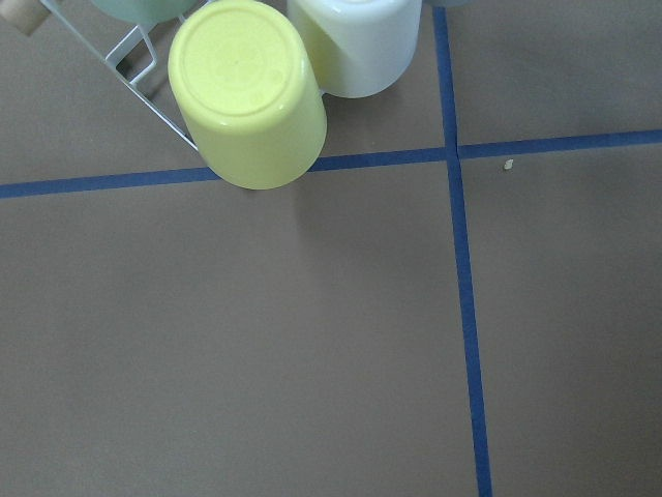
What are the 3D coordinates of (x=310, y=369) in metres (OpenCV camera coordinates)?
(-0.015, 0.084, 0.345)

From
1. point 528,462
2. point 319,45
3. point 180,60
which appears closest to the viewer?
point 180,60

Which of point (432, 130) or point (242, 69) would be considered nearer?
point (242, 69)

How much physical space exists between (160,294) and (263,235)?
0.280 feet

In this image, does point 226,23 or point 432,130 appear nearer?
point 226,23

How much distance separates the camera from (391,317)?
1.134ft

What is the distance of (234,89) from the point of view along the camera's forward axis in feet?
0.64

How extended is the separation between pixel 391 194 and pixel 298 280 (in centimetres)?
9.2

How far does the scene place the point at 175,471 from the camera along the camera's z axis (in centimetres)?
34.2

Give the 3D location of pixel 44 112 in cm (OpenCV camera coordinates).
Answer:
(-21.2, -10.3, 35.5)

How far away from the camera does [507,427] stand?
0.34 metres

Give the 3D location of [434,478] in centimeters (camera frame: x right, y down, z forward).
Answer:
(7.3, 16.1, 34.0)

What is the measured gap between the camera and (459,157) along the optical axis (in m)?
0.35

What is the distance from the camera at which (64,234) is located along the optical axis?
1.150ft

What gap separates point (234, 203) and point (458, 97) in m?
0.18

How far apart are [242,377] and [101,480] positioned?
124mm

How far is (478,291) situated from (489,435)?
102 millimetres

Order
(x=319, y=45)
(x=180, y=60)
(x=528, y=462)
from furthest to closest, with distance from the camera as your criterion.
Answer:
(x=528, y=462) > (x=319, y=45) > (x=180, y=60)

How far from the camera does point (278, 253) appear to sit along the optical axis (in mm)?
348

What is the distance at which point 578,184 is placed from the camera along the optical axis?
0.35 metres

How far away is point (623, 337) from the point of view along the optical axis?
1.126 ft

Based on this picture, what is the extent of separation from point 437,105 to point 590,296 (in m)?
0.18

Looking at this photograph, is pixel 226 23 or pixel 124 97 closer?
pixel 226 23
